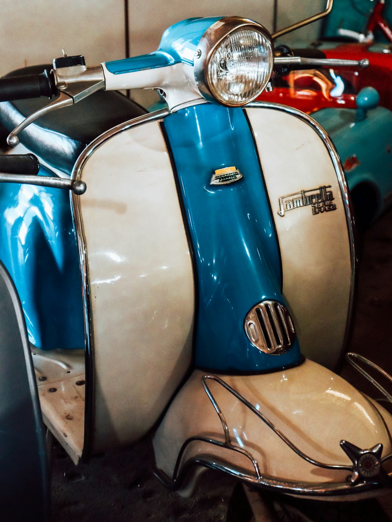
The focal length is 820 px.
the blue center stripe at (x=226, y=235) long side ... 45 centimeters
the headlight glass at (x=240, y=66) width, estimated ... 12 centimeters
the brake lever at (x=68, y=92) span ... 19 centimeters
